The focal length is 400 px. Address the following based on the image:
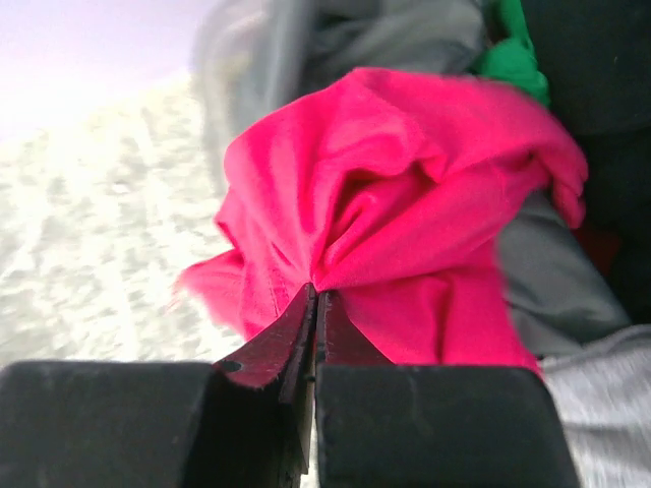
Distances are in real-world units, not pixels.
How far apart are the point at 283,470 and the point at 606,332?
18.1 centimetres

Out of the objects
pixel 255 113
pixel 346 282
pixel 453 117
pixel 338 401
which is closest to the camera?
pixel 338 401

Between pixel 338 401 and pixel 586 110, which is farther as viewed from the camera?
pixel 586 110

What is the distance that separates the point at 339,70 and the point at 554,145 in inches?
4.64

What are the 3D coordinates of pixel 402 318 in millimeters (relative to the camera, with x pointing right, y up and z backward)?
(25, -28, -148)

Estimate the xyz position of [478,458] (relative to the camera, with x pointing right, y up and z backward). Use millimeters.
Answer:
(11, -16, -29)

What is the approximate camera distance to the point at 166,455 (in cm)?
3.0

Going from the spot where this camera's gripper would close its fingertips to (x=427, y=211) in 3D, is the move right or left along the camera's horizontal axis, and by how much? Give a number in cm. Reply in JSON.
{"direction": "right", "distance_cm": 3.9}

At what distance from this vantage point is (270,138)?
0.500 feet

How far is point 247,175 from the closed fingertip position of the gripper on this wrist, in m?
0.051

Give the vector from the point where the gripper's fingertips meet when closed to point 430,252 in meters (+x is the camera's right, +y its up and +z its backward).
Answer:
(0.041, 0.015, 0.001)

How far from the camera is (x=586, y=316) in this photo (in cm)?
18.6

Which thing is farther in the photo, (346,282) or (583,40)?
(583,40)

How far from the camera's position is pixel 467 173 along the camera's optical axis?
0.152 meters

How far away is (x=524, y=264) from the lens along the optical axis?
0.183 meters

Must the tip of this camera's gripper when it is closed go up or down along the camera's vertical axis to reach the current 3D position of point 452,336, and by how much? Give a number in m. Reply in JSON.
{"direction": "down", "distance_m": 0.018}

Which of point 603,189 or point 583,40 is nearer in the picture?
point 583,40

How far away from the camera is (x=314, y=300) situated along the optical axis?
0.408 feet

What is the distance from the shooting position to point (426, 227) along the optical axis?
14.5cm

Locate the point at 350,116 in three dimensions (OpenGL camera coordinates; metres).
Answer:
(0.006, 0.048, -0.151)

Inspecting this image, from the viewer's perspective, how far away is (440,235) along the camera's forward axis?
0.148 metres

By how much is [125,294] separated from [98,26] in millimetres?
267

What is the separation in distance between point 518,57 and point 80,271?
1.585 ft

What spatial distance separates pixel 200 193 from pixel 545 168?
0.308m

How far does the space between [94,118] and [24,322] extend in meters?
0.284

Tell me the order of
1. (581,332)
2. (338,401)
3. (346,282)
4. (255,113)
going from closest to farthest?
(338,401), (346,282), (581,332), (255,113)

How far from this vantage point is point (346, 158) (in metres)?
0.142
